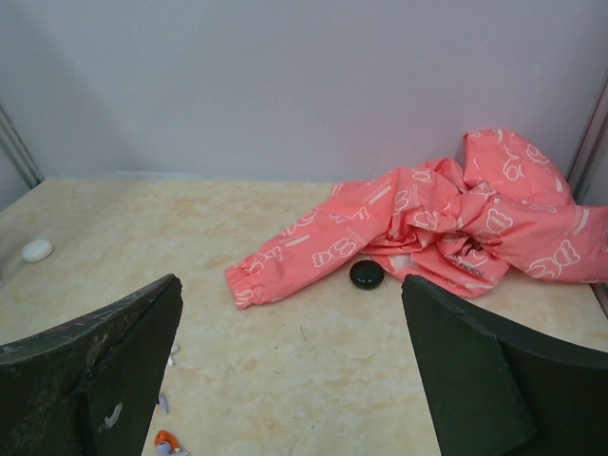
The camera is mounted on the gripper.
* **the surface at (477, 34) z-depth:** 55.7 cm.
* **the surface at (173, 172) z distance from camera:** 85.4 cm.
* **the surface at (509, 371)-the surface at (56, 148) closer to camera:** The surface at (509, 371).
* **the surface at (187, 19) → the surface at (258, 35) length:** 12.8 cm.
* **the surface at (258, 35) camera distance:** 62.6 cm.
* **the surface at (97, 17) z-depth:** 66.6 cm.
